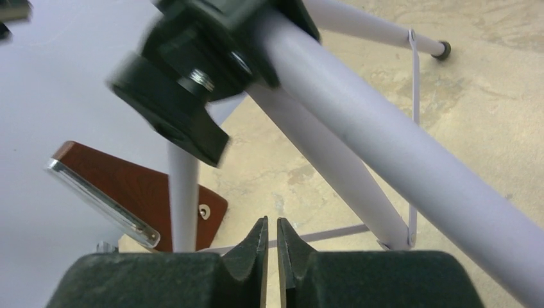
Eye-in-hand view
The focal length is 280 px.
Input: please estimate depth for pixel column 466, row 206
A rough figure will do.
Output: 6 cm
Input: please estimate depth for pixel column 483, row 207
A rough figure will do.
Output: 6 cm
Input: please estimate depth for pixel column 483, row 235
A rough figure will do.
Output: 6 cm
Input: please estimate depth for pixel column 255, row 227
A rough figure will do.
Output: 13 cm
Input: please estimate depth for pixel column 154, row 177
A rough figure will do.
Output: 33 cm
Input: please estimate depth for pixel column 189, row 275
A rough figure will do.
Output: 3 cm
